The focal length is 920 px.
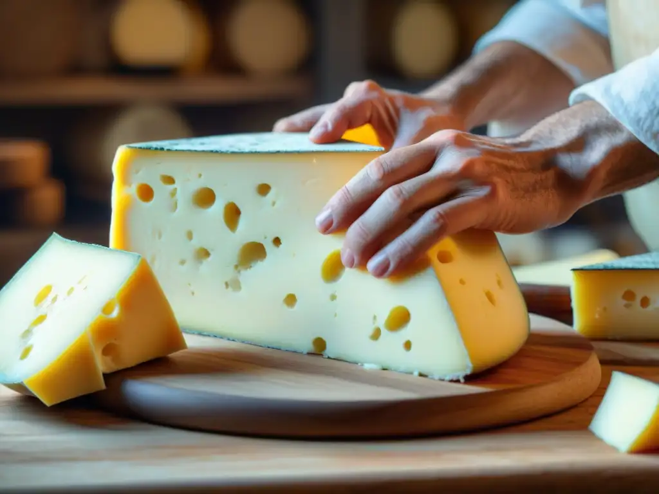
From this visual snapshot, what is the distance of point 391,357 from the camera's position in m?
0.99

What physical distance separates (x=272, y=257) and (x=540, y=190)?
0.32 m

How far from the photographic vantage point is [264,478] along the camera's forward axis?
2.40ft

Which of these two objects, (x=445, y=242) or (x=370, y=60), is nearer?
(x=445, y=242)

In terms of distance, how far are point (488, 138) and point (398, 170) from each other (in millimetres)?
164

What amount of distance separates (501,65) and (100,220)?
1.14 m

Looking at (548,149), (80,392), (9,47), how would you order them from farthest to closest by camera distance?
(9,47) → (548,149) → (80,392)

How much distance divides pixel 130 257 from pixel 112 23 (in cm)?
139

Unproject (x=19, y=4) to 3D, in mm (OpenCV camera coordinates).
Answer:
(-738, -577, 2197)

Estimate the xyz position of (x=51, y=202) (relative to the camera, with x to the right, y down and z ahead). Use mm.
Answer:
(-668, -106, 2217)

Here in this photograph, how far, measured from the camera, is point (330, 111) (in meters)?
1.26

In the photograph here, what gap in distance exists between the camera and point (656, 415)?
79 centimetres

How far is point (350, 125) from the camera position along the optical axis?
4.19 ft

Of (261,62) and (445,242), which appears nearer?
(445,242)

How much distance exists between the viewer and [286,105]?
2.48 m

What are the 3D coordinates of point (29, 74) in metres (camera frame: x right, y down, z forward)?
(-0.73, -0.42, 2.25)

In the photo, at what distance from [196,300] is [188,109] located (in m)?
1.64

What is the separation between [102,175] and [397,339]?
4.95 ft

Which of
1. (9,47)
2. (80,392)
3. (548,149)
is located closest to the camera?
(80,392)

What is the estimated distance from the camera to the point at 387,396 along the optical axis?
0.86 meters

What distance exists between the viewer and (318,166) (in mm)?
1054

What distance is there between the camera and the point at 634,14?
1.40 m

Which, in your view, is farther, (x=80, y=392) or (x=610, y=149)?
(x=610, y=149)
